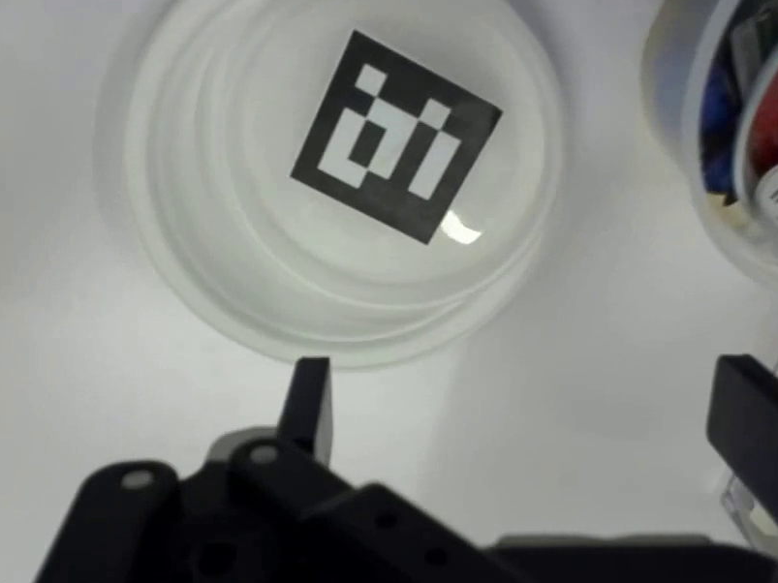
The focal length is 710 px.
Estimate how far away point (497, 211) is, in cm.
24.9
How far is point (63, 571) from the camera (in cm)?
8.8
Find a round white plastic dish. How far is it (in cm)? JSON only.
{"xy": [254, 296], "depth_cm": 26.4}
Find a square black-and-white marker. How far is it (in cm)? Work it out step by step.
Position in the image: (400, 132)
Opposite edges: (321, 102), (465, 178)
Apparent size = √((465 − 321)² + (178 − 102)²) = 163 px
Physical size ≈ 5.5 cm
Distance = focal length × physical size / apparent size = 710 × 5.5 / 163 = 24.0 cm
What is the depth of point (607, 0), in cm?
23.4
